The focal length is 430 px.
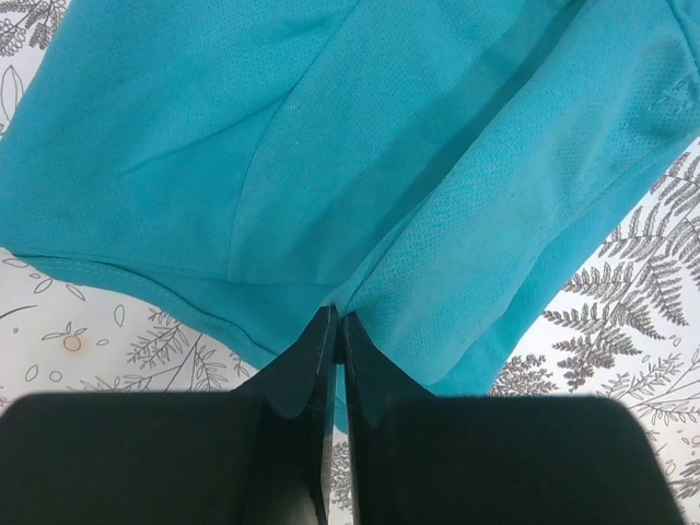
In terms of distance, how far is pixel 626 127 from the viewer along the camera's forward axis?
157mm

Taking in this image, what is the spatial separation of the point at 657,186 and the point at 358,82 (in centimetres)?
14.0

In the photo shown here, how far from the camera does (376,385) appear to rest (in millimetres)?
81

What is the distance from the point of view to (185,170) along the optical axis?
0.171 metres

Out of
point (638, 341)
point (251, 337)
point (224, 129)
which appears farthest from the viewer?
point (638, 341)

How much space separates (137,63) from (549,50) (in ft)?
0.492

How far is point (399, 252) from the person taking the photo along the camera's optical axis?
146 millimetres

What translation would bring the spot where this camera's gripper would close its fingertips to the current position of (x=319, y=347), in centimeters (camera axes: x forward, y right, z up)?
(-4.5, -0.4, -0.2)

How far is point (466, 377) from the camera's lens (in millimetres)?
203

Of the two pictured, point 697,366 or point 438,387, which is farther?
point 697,366

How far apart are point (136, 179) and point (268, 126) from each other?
0.186 ft

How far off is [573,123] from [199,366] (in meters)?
0.192

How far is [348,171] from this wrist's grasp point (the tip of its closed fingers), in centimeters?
6.1

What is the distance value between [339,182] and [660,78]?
120 mm

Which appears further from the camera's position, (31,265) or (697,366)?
(697,366)

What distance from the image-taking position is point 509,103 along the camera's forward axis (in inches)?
5.87

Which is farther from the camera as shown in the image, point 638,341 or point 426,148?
point 638,341

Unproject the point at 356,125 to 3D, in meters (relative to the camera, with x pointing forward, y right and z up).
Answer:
(0.165, 0.006, 0.054)

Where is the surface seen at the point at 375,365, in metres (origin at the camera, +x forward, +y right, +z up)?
(0.093, 0.007, -0.021)

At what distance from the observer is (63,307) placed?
19.7 centimetres

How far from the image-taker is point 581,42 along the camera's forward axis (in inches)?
5.66

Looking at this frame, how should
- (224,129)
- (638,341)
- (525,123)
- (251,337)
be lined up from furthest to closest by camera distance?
(638,341), (251,337), (224,129), (525,123)

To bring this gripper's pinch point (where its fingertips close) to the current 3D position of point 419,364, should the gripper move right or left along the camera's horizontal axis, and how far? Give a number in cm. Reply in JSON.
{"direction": "right", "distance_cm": 3.1}

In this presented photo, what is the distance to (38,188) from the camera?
0.161 meters

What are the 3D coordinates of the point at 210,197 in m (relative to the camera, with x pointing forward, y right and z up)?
(0.175, -0.053, 0.028)

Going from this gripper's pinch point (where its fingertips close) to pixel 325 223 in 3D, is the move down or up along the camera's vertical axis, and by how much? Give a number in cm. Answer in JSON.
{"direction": "up", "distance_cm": 3.6}

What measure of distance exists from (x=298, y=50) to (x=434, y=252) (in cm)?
8.8
